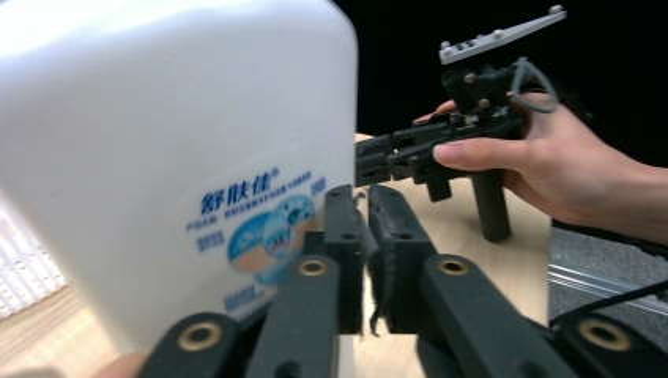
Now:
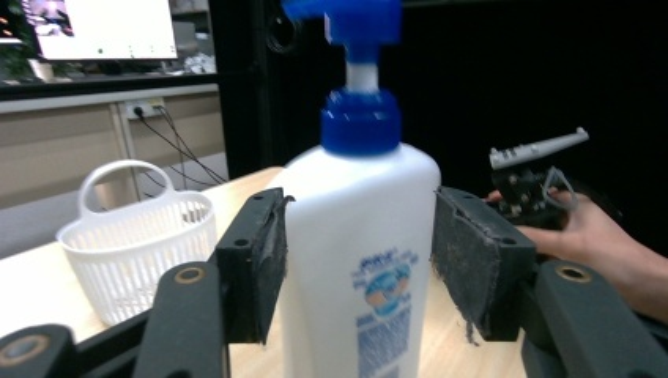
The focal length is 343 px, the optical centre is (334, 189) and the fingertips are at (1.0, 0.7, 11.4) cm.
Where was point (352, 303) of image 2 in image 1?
[206, 276]
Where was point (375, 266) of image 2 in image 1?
[237, 206]
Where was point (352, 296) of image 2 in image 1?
[202, 265]
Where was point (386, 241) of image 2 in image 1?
[255, 160]
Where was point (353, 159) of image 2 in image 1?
out of view
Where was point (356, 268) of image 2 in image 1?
[196, 214]
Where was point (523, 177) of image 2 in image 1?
[483, 74]
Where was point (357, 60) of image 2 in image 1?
out of view
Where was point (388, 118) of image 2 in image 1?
out of view
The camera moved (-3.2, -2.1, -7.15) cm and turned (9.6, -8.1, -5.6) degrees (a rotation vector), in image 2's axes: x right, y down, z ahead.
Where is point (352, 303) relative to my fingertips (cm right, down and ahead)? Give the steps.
In image 1: (206, 276)
Lens distortion: small
Corrected for the turn = (206, 276) rotated by (-9.6, 8.1, 5.6) degrees = (243, 324)
Shift in x = 243 − 352 = -109 px
Pixels from centre = 243 − 334 = -91 px
Depth = (focal length × move right − pixels from centre × move ahead) ÷ shift = (343 × (-3.2) − (-91) × (-7.15)) ÷ (-109) = (-1097.6 − 650.65) ÷ (-109) = -1748.25 ÷ (-109) = 16.0 cm
Right of the camera = (x − centre x) × depth ÷ focal length = (352 − 334) × 16.0 ÷ 343 = 0.8 cm
Down from the camera = (y − centre y) × depth ÷ focal length = (303 − 189) × 16.0 ÷ 343 = 5.3 cm
Offset = (right, down, depth) − fingertips = (0.8, 5.3, 16.0) − (1.0, 0.7, 11.4) = (-0.2, 4.6, 4.6) cm
Is that point where the fingertips would close? no
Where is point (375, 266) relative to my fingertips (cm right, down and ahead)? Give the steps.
In image 1: (237, 206)
Lens distortion: small
Corrected for the turn = (237, 206) rotated by (-9.6, 8.1, 5.6) degrees = (282, 256)
Shift in x = 282 − 375 = -93 px
Pixels from centre = 282 − 334 = -52 px
Depth = (focal length × move right − pixels from centre × move ahead) ÷ shift = (343 × (-3.2) − (-52) × (-7.15)) ÷ (-93) = (-1097.6 − 371.8) ÷ (-93) = -1469.4 ÷ (-93) = 15.8 cm
Right of the camera = (x − centre x) × depth ÷ focal length = (375 − 334) × 15.8 ÷ 343 = 1.9 cm
Down from the camera = (y − centre y) × depth ÷ focal length = (266 − 189) × 15.8 ÷ 343 = 3.5 cm
Offset = (right, down, depth) − fingertips = (1.9, 3.5, 15.8) − (1.0, 0.7, 11.4) = (0.9, 2.8, 4.4) cm
Is that point where the fingertips would close? no
